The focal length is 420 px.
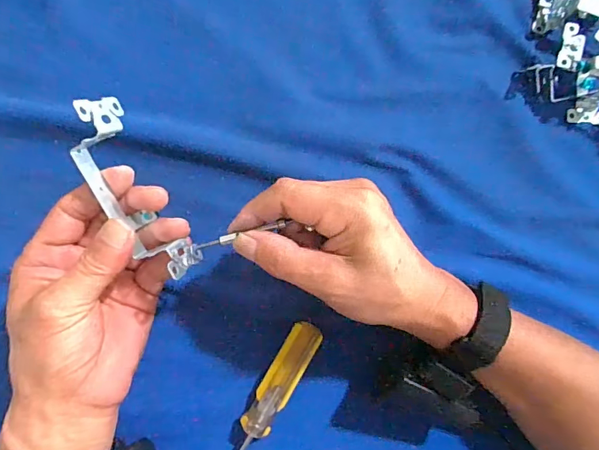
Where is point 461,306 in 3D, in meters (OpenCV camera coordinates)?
(0.101, 0.051, 0.255)

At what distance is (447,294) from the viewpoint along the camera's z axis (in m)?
0.258

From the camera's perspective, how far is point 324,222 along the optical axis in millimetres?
230

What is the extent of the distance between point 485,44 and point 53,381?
0.380 m

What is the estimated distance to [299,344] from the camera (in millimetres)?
297

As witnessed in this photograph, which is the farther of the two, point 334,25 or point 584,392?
point 334,25

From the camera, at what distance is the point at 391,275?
0.236m

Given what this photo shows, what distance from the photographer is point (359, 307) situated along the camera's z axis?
23.8 centimetres

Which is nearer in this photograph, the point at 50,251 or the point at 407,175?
the point at 50,251

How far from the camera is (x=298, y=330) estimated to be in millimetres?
297

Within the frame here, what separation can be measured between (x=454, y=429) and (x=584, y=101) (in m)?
0.282

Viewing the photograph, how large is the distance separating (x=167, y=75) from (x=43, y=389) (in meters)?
0.238

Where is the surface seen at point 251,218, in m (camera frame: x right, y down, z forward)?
(-0.027, -0.003, 0.247)

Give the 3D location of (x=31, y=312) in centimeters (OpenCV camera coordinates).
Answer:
(-14.5, 4.8, 23.9)

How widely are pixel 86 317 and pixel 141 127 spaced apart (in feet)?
0.508

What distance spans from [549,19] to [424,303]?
0.881 feet

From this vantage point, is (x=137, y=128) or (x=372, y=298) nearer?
(x=372, y=298)

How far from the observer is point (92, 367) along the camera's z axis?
0.257 metres

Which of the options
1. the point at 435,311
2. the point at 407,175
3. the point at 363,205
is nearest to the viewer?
the point at 363,205

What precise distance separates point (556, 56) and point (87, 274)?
1.189 feet

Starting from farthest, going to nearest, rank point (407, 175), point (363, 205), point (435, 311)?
point (407, 175) → point (435, 311) → point (363, 205)

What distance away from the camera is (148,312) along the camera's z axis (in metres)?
0.290

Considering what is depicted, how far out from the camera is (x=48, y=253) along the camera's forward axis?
0.261 meters
